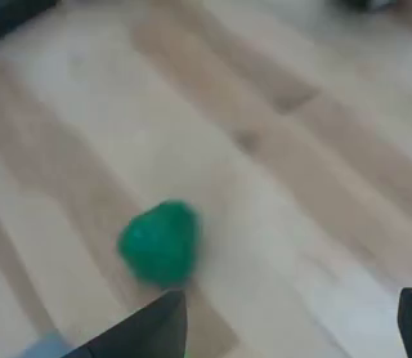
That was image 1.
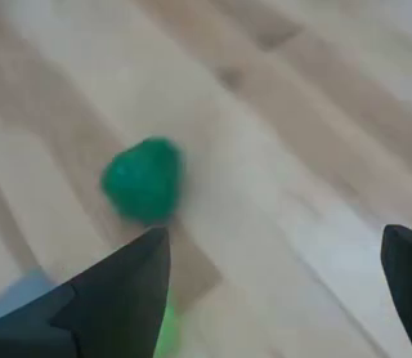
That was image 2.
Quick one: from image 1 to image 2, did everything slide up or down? up
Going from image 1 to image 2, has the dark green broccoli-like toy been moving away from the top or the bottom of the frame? the bottom
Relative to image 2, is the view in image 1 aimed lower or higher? higher
